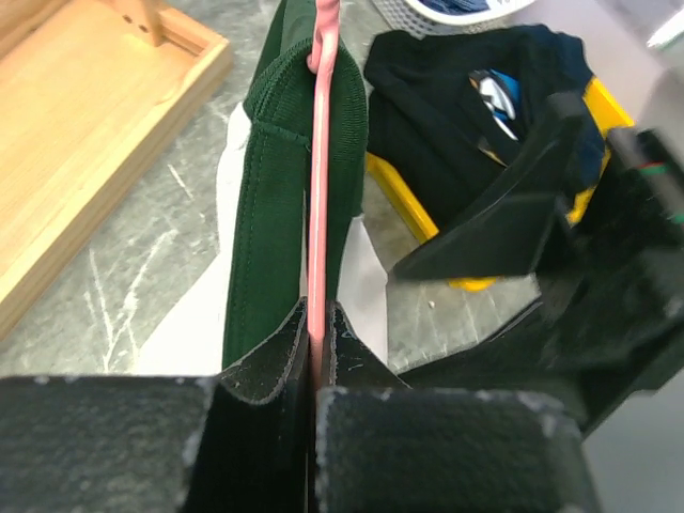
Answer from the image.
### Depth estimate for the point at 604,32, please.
approximately 615 mm

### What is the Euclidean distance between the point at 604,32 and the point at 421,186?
approximately 415 mm

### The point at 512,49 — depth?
approximately 526 mm

